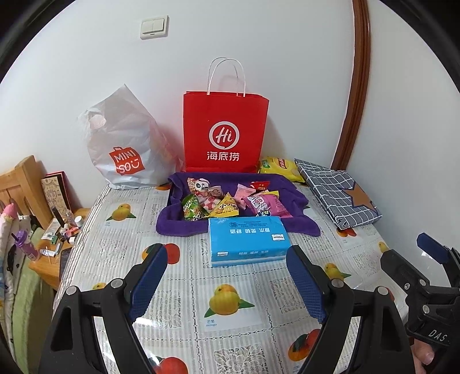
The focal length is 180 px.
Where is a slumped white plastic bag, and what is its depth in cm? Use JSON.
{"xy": [128, 148], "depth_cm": 39.6}
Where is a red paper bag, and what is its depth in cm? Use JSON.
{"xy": [224, 125], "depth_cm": 45.2}
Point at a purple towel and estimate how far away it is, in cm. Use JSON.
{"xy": [171, 223], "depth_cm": 36.2}
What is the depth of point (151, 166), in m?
0.455
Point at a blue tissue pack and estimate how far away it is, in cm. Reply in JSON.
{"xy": [238, 240], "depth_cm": 31.2}
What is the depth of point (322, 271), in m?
0.079
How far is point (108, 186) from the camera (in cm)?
49.4
